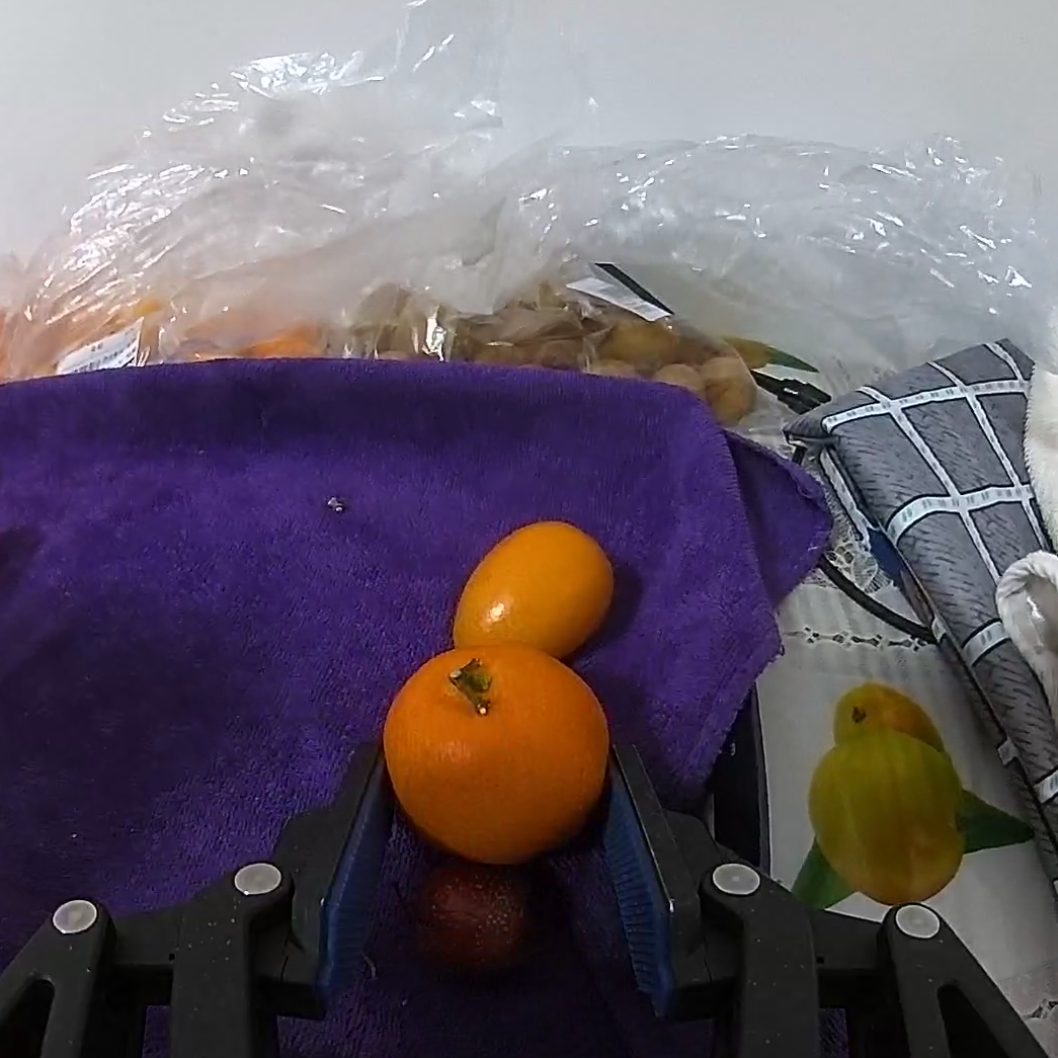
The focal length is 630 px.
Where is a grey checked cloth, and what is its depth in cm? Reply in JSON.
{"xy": [980, 561], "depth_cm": 13.8}
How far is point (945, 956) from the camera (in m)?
0.06
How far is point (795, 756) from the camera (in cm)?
14.1
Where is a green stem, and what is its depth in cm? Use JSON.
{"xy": [473, 684], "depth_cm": 10.3}
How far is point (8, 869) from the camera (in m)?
0.11
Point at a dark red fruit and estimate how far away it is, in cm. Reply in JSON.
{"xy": [473, 909], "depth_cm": 9.9}
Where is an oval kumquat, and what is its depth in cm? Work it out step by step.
Location: (536, 588)
Endpoints: (468, 579), (613, 596)
Size in the image = sqrt((613 - 468)^2 + (596 - 579)^2) = 146 px
True size ≈ 3.3 cm
Distance = focal length * true size / size in the image = 630 * 3.3 / 146 = 14.2 cm
